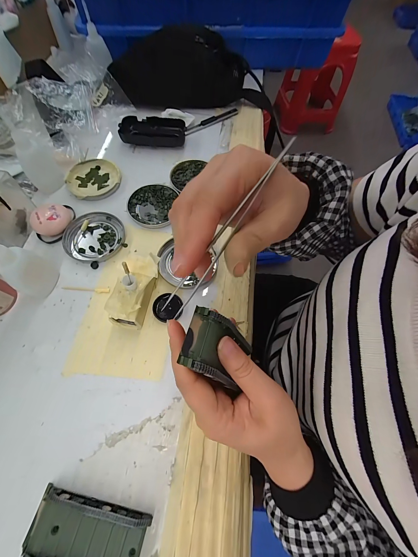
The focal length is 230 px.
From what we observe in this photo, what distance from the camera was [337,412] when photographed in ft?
0.584

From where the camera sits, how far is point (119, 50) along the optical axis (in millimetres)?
453

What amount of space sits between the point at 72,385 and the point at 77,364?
0.021 meters

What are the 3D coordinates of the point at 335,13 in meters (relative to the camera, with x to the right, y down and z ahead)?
(0.260, -0.546, 0.476)

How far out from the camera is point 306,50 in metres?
0.514

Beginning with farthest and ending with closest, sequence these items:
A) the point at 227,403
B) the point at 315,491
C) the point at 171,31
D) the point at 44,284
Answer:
the point at 171,31 > the point at 44,284 > the point at 315,491 > the point at 227,403

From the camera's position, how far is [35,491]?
0.208 m

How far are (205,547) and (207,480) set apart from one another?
4.4cm

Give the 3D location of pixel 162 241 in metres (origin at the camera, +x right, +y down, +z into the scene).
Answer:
(-0.066, -0.052, 0.324)

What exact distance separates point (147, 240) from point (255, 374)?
23.2 centimetres

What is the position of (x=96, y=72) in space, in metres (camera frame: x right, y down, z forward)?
(-0.214, -0.391, 0.439)

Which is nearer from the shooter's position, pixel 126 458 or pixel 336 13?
pixel 126 458

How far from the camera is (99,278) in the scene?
298 millimetres

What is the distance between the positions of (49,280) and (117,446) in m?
0.195

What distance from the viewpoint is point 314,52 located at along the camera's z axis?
527 mm

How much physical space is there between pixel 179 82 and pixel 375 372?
58.4cm

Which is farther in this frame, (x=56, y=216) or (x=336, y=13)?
(x=336, y=13)

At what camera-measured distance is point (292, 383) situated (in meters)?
0.274

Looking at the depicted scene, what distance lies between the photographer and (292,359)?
0.286 m

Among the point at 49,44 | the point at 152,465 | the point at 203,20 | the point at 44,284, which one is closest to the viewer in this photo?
the point at 152,465

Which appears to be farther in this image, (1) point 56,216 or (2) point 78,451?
(1) point 56,216

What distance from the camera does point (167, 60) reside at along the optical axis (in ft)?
1.420

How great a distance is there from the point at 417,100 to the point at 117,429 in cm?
288.9
